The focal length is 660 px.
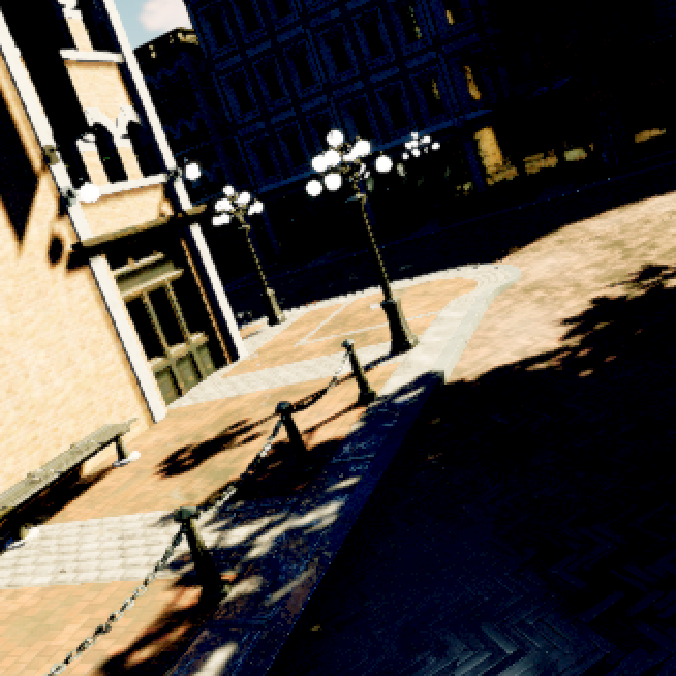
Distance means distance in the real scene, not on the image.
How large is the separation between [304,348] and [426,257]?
26.0 ft

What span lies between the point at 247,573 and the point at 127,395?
20.7 ft

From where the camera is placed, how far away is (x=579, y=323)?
9642mm

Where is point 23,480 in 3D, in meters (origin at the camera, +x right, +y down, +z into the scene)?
(-4.20, 1.87, 9.12)

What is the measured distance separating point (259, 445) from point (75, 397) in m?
3.48

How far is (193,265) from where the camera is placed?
1395cm

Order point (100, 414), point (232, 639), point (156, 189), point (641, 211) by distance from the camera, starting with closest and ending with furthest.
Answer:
point (232, 639) → point (100, 414) → point (156, 189) → point (641, 211)

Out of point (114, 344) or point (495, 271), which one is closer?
point (114, 344)

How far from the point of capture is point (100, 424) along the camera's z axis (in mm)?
10931

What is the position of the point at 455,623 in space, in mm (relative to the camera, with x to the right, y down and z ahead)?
(819, 1949, 4697)

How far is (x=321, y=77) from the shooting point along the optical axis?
1079 inches

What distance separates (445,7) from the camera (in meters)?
24.8

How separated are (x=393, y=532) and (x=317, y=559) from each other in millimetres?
745

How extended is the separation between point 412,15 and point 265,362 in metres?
18.4

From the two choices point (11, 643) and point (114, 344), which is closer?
point (11, 643)

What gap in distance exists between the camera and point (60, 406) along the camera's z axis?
33.9ft

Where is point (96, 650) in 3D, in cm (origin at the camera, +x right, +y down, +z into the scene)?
(-201, 257, 575)

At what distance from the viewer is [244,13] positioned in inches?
1097

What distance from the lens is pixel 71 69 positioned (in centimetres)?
1191

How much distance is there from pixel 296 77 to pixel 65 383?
842 inches

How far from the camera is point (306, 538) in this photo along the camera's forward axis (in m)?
6.21

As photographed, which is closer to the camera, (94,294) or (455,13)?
(94,294)

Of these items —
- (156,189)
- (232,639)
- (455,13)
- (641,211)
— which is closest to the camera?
(232,639)
